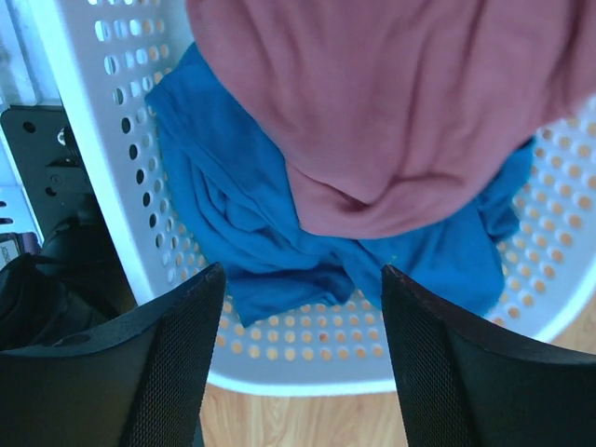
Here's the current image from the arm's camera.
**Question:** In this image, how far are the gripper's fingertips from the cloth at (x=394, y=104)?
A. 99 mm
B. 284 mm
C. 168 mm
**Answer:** A

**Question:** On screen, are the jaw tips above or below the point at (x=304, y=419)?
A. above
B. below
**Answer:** A

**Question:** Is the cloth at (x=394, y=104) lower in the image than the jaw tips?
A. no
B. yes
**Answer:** A

